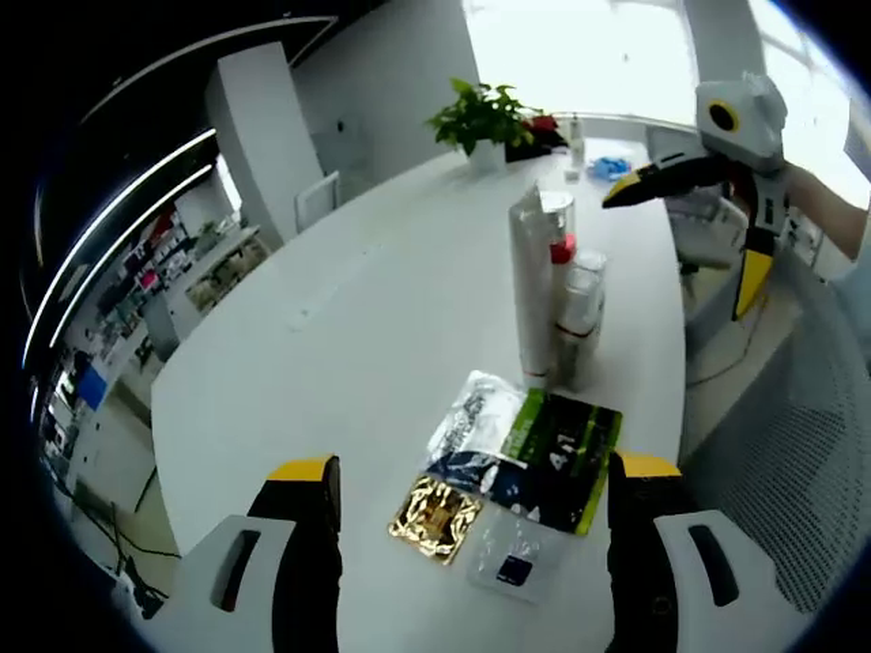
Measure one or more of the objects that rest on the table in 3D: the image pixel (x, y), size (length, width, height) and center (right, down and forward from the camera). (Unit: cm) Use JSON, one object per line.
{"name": "clear plastic bottle", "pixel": [577, 325], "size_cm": [6.1, 3.2, 11.9], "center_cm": [12.4, 0.6, 22.2]}

